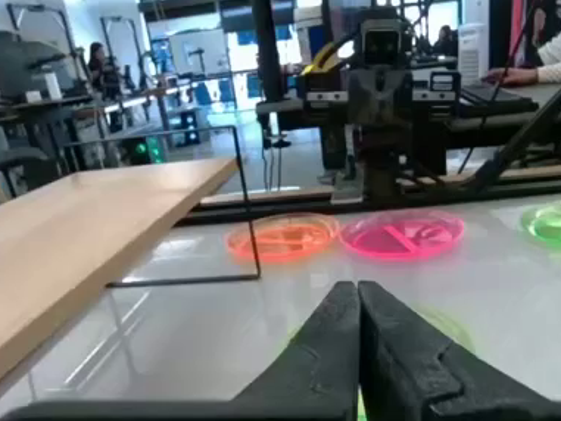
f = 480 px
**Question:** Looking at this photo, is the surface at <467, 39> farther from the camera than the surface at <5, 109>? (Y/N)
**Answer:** N

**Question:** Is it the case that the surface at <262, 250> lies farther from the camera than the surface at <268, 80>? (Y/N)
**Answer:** N

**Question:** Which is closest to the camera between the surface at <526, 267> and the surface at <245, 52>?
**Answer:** surface at <526, 267>

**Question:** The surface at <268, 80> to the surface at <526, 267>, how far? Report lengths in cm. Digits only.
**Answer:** 79.0

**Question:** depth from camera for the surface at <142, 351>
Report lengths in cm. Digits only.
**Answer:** 46.1

